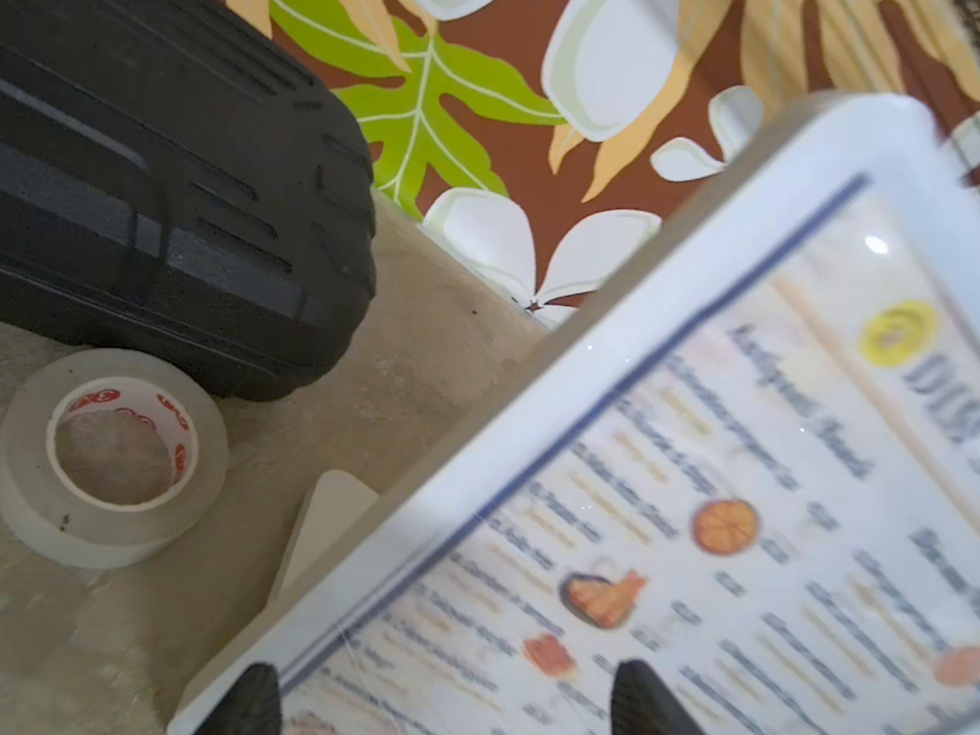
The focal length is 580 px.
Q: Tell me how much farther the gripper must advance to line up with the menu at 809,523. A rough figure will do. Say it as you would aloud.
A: Four centimetres
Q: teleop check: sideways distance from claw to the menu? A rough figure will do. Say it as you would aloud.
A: Right: eight centimetres
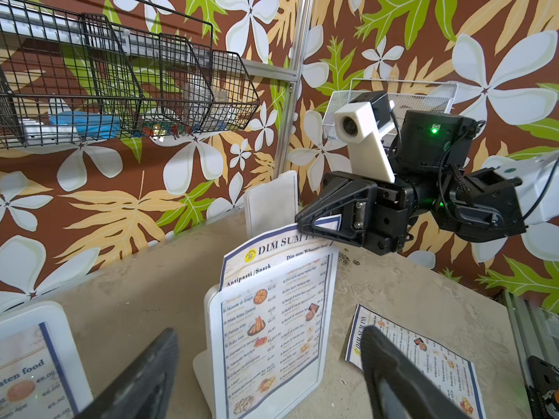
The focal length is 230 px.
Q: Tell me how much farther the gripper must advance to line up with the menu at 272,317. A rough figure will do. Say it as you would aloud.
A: Eleven centimetres
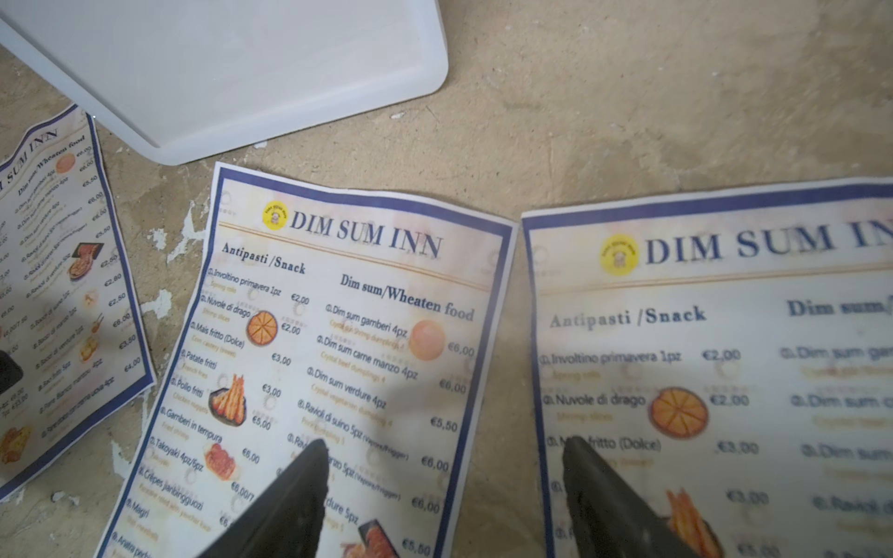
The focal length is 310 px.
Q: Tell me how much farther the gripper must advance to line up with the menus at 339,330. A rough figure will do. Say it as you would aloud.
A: Four centimetres
